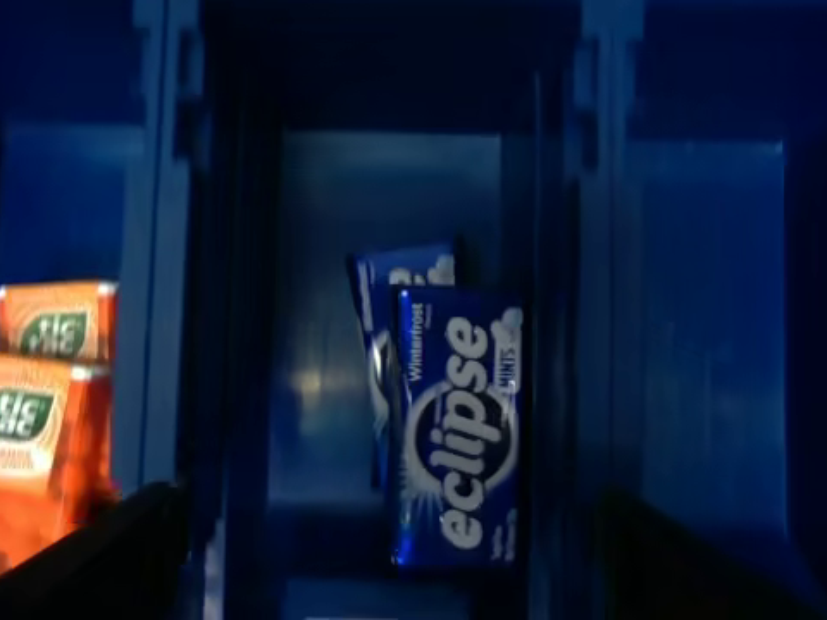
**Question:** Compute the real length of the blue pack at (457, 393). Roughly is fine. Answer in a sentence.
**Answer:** The longest measurement of the blue pack at (457, 393) is around 7 cm.

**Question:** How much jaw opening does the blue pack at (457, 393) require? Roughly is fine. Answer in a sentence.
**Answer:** To grasp the blue pack at (457, 393), the gripper must open about 3 cm.

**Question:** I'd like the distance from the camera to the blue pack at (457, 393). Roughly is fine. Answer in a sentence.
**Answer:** The estimated depth of the blue pack at (457, 393) from the camera is 15 cm.

